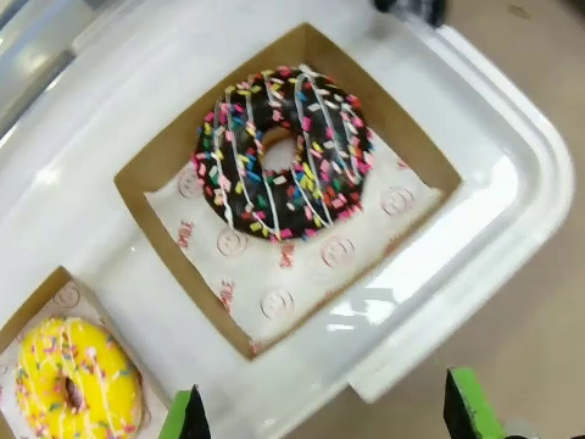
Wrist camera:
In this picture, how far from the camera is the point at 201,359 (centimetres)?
Around 24.5 cm
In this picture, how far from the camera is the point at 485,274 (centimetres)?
Around 21.0 cm
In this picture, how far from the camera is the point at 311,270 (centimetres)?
Around 24.3 cm
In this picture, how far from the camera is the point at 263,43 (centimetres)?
Around 27.3 cm
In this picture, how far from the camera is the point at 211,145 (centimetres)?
Around 22.4 cm
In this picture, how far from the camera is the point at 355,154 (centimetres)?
Around 21.4 cm
